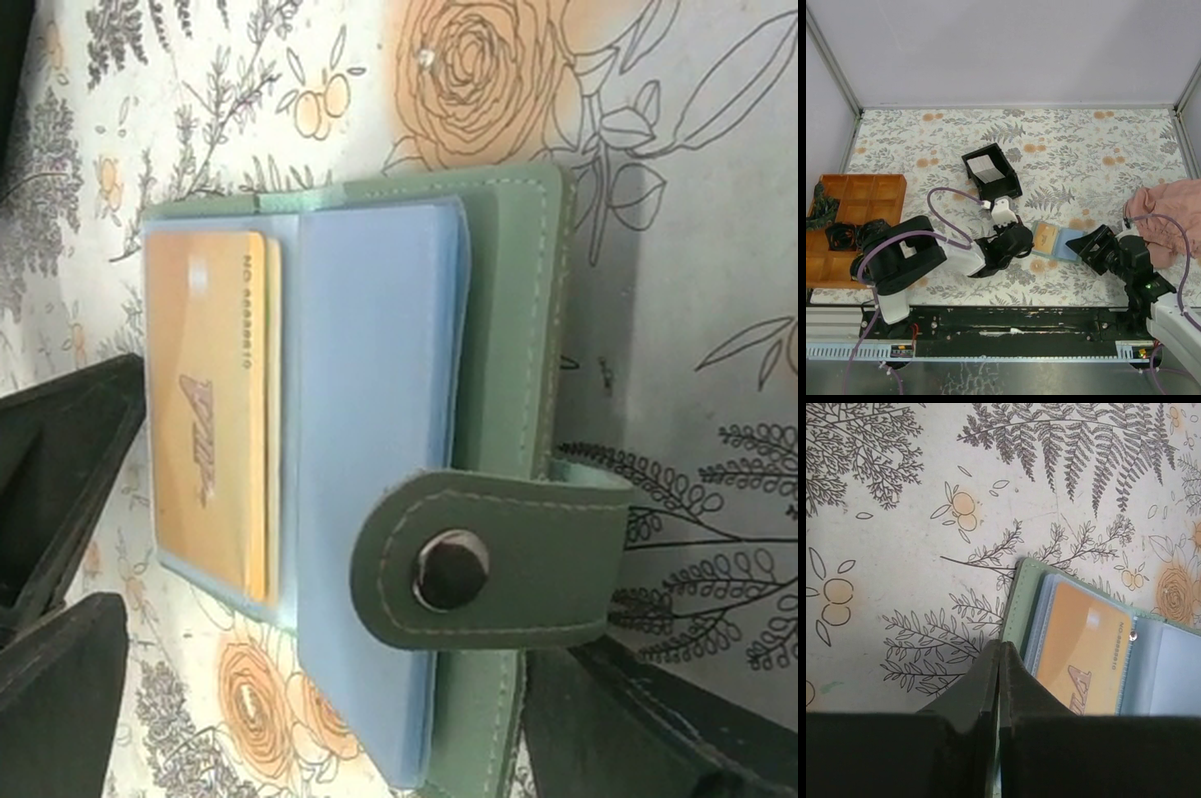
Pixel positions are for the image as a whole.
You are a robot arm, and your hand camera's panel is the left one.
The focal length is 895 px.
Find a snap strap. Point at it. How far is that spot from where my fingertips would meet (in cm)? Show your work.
Where the fingertips would meet: at (319, 615), depth ≈ 14.9 cm
Snap strap: at (473, 568), depth ≈ 9.8 cm
Ahead = object depth − fingertip depth = 9.8 − 14.9 = -5.1 cm
Right of the fingertips ≈ 1.7 cm
Down from the fingertips ≈ -1.1 cm
Distance = √(ahead² + right² + down²) = √((-5.1)² + 1.7² + (-1.1)²) = 5.5 cm
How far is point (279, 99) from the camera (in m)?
0.194
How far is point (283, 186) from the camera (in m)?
0.197
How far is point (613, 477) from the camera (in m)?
0.136
